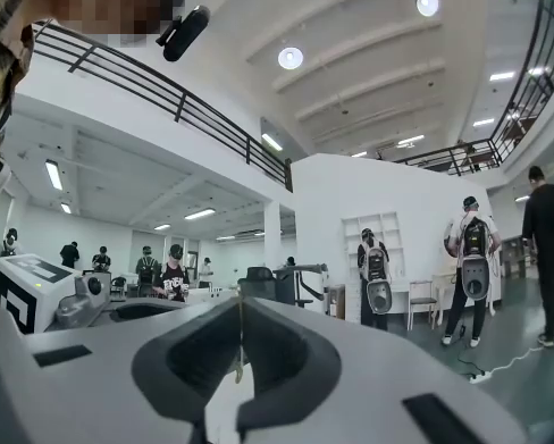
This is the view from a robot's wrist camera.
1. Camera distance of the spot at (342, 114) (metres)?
about 5.199 metres
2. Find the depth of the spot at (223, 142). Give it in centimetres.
about 253.4 centimetres
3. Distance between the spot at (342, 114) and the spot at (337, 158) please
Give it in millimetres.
about 2891 millimetres
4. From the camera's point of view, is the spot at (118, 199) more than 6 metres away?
no
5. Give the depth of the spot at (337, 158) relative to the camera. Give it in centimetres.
about 363.6 centimetres
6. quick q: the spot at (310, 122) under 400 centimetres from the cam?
no
